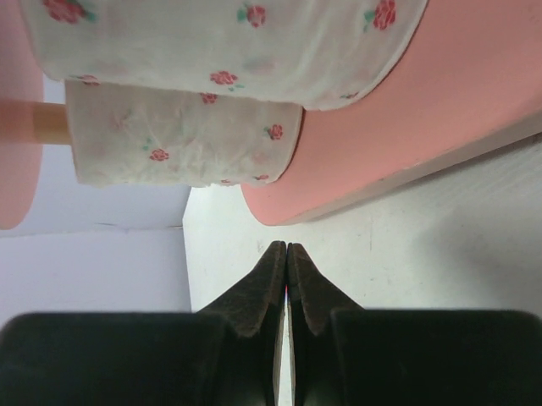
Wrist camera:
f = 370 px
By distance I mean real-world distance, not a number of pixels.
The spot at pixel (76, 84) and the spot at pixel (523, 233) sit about 184 millimetres from each other.
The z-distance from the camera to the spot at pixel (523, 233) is 115 millimetres.
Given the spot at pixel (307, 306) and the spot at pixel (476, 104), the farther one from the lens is the spot at pixel (476, 104).
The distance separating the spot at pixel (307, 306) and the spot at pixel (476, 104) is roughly 75 millimetres.
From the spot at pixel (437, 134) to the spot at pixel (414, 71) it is 24 millimetres.
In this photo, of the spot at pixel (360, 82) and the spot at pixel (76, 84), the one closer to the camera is the spot at pixel (360, 82).
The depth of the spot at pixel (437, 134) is 115 millimetres.
